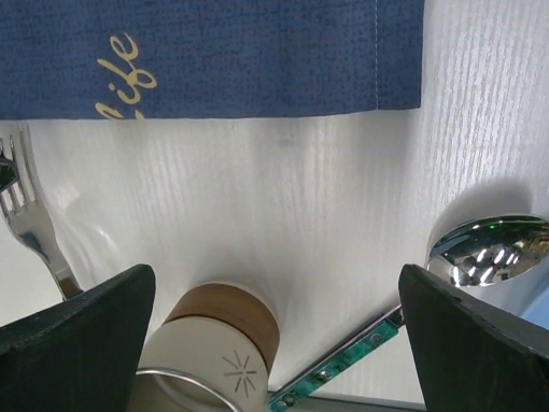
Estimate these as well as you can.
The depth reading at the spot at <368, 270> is twenty-three centimetres.
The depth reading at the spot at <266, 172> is twenty-two centimetres.
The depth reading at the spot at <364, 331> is twenty-five centimetres.
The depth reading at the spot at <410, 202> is twenty-one centimetres.
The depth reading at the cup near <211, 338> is twenty-one centimetres.
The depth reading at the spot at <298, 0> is eighteen centimetres.
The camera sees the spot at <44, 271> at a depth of twenty-nine centimetres.
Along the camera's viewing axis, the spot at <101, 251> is twenty-seven centimetres out.
